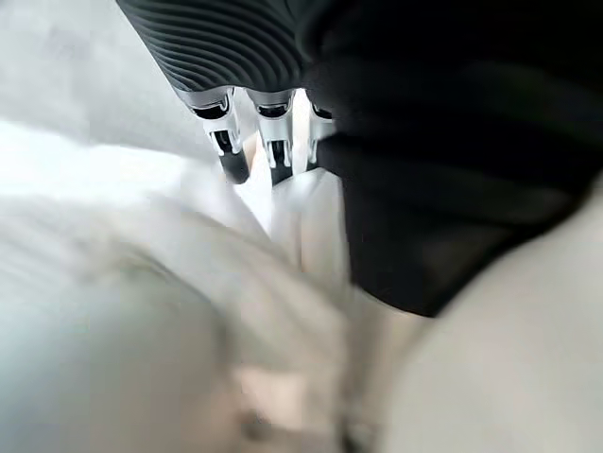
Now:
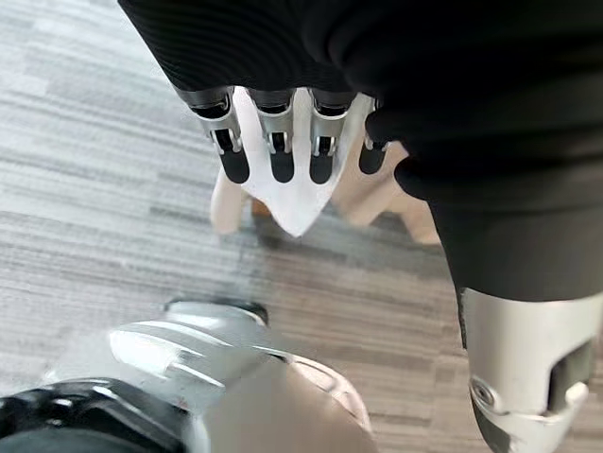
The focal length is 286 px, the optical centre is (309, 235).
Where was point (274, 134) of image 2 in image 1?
on the gripper
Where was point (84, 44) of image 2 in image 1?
[94, 96]
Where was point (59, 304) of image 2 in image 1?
out of view
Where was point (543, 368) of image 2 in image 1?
moved
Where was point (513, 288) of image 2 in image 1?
on the gripper
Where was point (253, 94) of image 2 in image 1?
on the gripper
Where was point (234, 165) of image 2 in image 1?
on the gripper
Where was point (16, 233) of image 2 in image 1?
out of view
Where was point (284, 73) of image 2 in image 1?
on the gripper
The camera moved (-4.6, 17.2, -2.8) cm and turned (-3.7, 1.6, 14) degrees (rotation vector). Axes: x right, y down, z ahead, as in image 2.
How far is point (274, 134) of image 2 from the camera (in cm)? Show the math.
In image 1: it moves with the camera, so can't triangulate
Depth: about 14.3 cm
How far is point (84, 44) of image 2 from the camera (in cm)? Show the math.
In image 1: (94, 96)
Lens distortion: small
Corrected for the turn = (94, 96) rotated by (3.7, -1.6, -14) degrees = (44, 130)
Parallax in y = 130 - 44 = 86 px
Pixels from centre = 130 - 235 = -105 px
Depth = (focal length * move down - pixels from centre * move ahead) / parallax = (286 * 17.2 - (-105) * (-2.8)) / 86 = (4919.2 - 294) / 86 = 4625.2 / 86 = 53.8 cm
